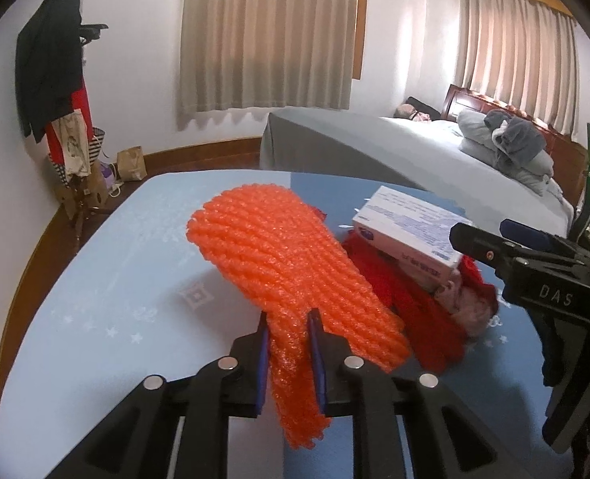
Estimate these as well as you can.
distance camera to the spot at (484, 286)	0.16 metres
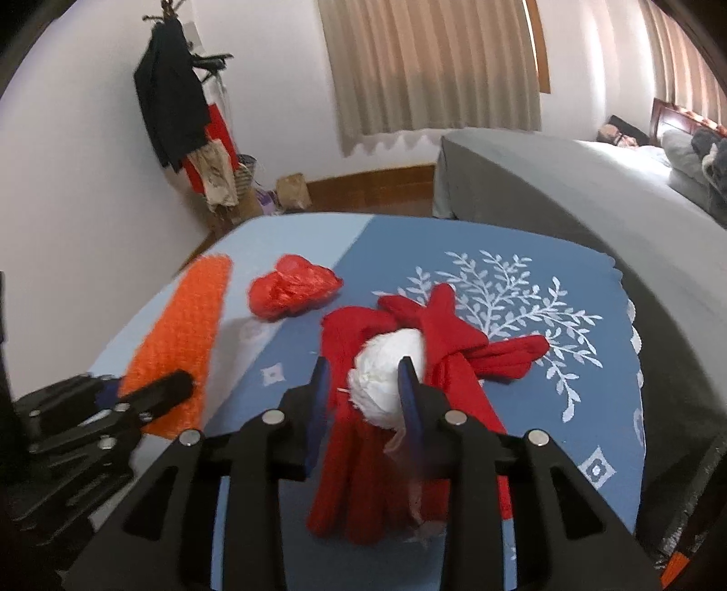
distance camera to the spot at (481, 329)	0.20 metres
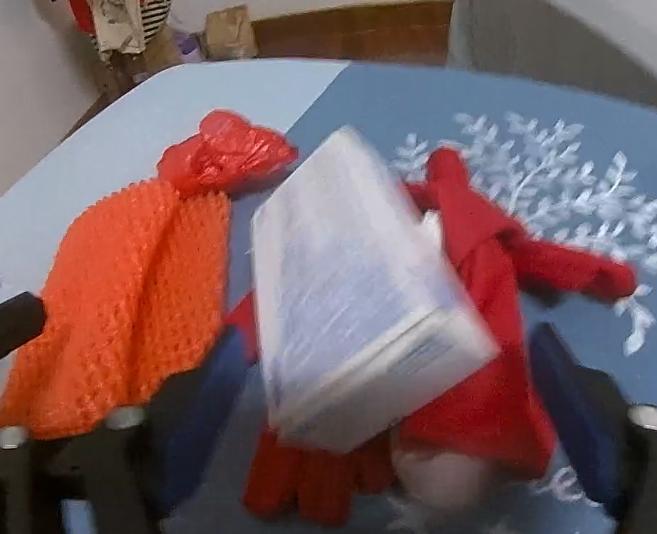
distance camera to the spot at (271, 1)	1.75 metres
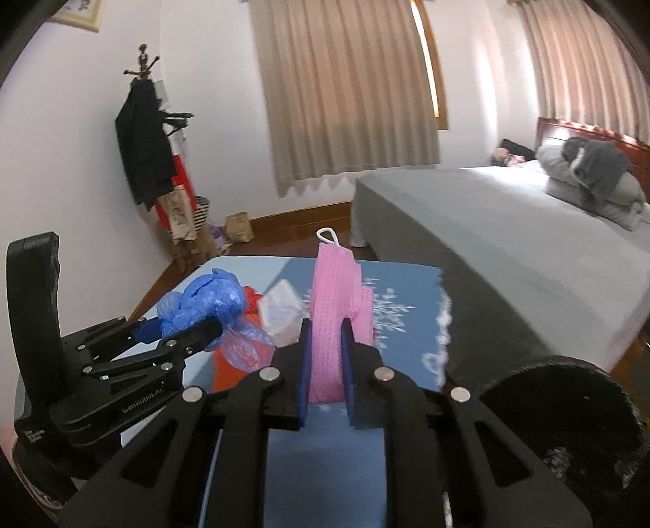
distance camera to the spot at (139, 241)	1.26 metres
